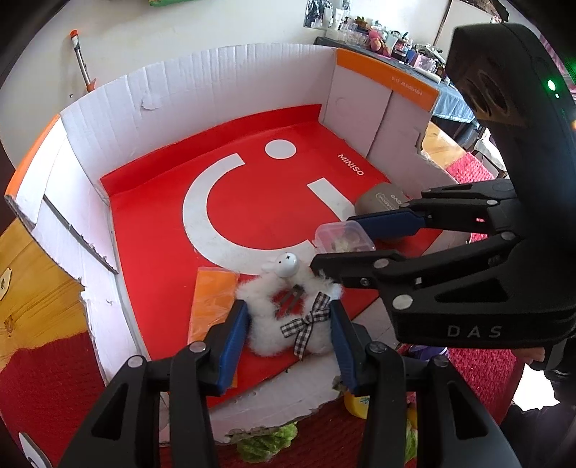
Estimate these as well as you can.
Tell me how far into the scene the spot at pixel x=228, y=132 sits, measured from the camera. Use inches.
7.6 in

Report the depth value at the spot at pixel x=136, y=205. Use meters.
0.158 m

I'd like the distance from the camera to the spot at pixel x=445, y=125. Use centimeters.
123.6 cm

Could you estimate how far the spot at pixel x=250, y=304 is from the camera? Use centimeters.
11.5 cm

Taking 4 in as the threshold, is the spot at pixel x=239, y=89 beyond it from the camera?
yes

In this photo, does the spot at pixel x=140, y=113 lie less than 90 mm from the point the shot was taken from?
no

